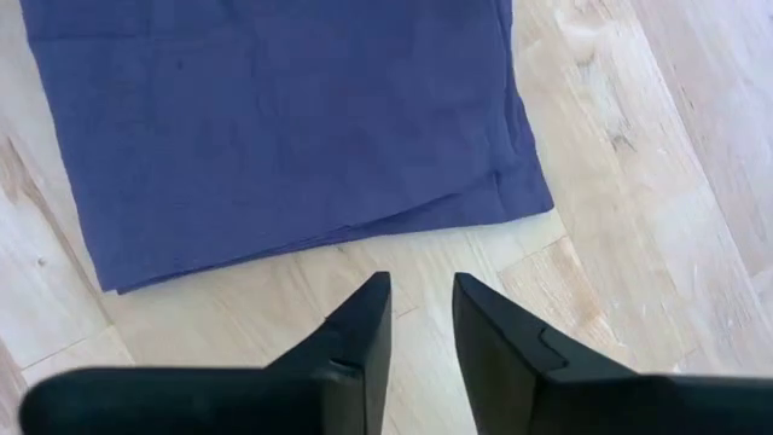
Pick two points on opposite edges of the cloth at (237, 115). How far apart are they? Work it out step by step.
Real size: about 23.3 cm
Opposite edges: (61, 147), (511, 66)
Apparent size = sqrt((511 - 61)^2 + (147 - 66)^2) = 457 px
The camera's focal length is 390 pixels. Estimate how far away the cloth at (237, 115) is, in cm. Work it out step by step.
Depth = focal length * real size / apparent size = 390 * 23.3 / 457 = 19.9 cm
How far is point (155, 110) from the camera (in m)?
0.193
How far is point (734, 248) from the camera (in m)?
0.231
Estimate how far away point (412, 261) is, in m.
0.208
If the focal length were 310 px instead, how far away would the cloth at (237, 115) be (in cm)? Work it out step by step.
Depth = focal length * real size / apparent size = 310 * 23.3 / 457 = 15.8 cm
